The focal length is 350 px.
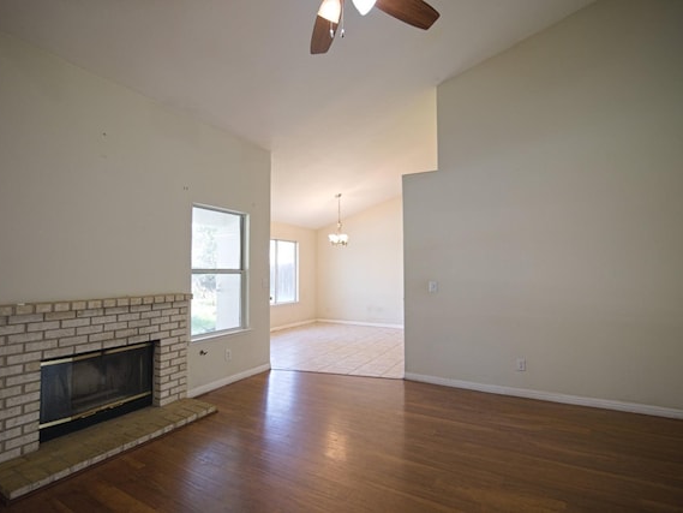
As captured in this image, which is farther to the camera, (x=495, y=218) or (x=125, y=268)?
(x=495, y=218)

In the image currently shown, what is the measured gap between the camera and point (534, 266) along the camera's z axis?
3873 millimetres

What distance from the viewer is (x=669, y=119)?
340 centimetres

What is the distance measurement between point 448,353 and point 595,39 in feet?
12.0

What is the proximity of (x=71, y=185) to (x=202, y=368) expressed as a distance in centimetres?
219

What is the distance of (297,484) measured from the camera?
2191mm

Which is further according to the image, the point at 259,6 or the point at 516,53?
the point at 516,53

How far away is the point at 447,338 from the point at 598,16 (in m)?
3.70

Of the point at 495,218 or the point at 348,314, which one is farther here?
the point at 348,314

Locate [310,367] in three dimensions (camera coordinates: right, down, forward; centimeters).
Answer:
(-45, 156, 494)

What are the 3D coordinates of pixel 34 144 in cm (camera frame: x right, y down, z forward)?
(-228, -83, 251)

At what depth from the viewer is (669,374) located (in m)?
3.34

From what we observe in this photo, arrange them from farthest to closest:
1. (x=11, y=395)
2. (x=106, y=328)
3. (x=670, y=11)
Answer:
1. (x=670, y=11)
2. (x=106, y=328)
3. (x=11, y=395)

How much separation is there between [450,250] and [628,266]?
1656mm

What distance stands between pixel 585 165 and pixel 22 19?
16.0 feet

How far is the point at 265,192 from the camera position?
15.6 ft

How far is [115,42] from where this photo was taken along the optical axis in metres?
2.62

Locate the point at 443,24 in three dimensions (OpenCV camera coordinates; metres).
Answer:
(0.97, -2.22, 3.41)

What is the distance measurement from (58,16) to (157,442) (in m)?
3.16

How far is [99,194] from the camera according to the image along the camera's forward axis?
291cm

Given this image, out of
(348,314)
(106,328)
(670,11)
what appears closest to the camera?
(106,328)

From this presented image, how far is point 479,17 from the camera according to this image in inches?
136

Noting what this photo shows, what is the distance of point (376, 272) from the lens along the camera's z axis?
8871 millimetres
